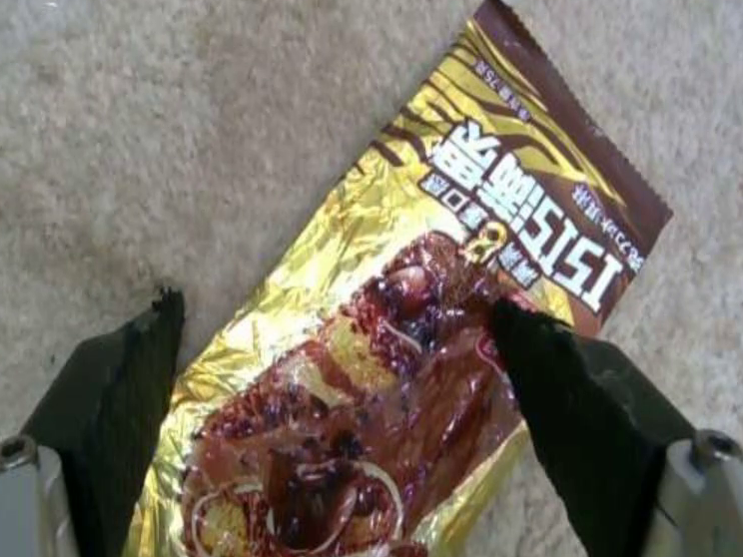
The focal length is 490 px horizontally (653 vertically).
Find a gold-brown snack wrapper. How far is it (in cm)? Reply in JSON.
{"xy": [490, 193], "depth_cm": 16.0}
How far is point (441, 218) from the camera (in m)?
0.154
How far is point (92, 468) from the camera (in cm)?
8.4
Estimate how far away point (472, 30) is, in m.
0.170
